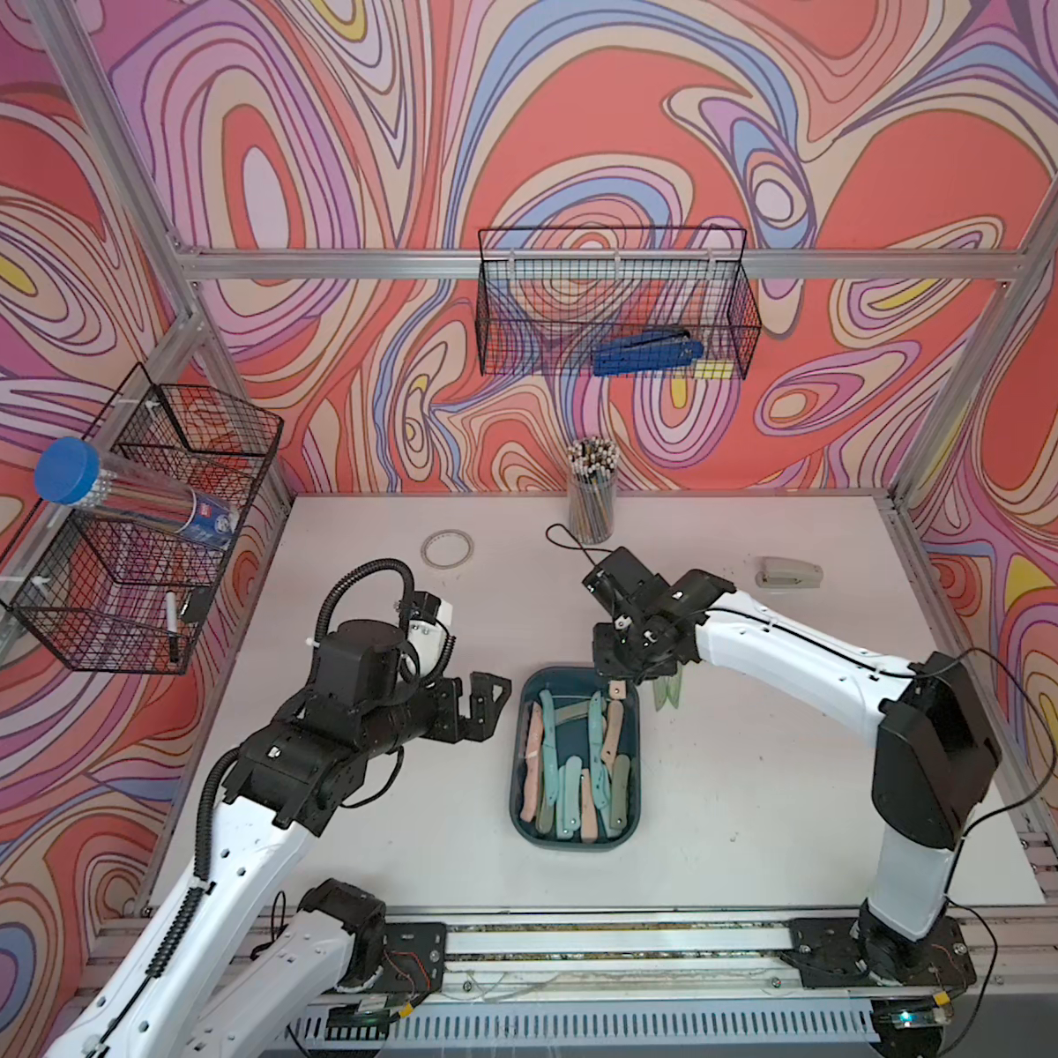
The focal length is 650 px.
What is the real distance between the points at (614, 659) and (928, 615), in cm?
62.9
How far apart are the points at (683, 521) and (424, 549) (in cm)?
47.6
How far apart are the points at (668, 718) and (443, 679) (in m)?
0.432
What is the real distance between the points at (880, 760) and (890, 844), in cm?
14.1
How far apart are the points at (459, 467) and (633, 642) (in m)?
0.633
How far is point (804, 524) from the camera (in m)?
1.196
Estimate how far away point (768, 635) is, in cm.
56.4
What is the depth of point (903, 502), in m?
1.267
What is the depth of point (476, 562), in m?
1.134
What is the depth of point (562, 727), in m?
0.925
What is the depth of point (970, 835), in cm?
53.6
